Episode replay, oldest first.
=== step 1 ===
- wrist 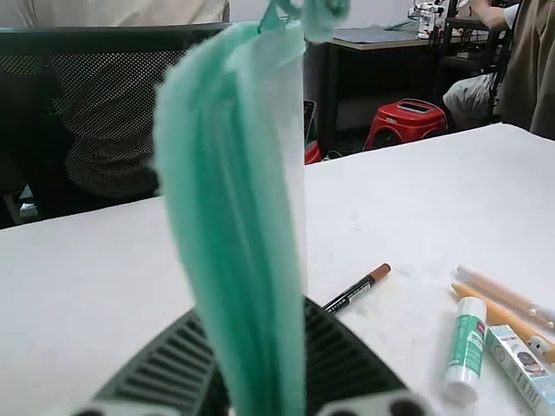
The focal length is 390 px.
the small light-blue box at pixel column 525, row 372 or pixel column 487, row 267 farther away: pixel column 487, row 267
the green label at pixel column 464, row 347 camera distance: 25.4 cm
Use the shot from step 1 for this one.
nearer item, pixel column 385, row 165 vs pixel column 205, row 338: pixel column 205, row 338
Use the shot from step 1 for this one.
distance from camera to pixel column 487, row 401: 23.8 cm
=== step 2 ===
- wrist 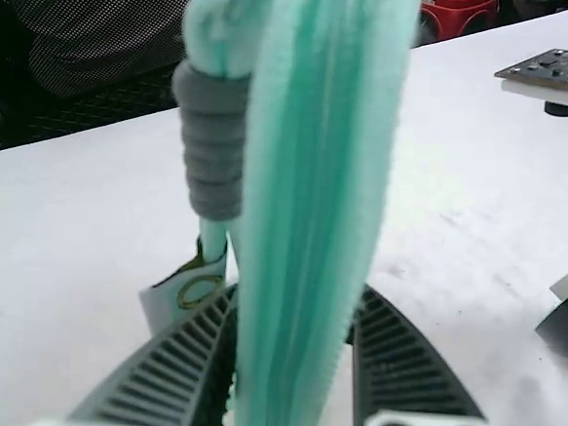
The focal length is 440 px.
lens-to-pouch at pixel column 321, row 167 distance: 9.3 cm
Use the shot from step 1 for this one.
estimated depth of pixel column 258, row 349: 9.2 cm
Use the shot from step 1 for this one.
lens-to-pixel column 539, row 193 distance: 46.4 cm
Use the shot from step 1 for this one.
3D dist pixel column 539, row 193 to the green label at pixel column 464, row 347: 30.1 cm
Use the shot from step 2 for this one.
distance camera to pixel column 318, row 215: 9.7 cm
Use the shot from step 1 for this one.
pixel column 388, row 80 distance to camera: 200.7 cm
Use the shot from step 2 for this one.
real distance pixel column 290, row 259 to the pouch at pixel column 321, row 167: 2.3 cm
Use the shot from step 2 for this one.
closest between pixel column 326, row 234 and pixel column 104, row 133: pixel column 326, row 234
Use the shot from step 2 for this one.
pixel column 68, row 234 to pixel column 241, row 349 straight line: 24.3 cm
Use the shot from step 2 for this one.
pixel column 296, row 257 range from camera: 10.1 cm
